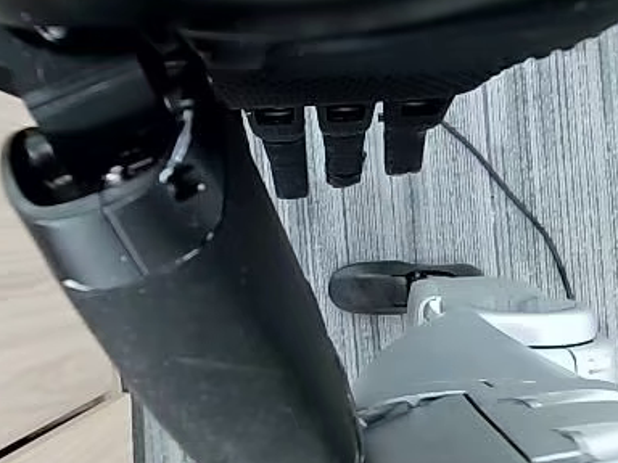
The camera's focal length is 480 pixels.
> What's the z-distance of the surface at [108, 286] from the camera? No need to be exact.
6 centimeters
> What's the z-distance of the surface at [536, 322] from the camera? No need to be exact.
34 centimeters
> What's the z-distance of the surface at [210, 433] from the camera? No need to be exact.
8 centimeters
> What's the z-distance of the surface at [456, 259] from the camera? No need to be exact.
60 centimeters
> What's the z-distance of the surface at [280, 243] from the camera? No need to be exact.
8 centimeters
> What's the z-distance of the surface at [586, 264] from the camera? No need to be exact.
58 centimeters
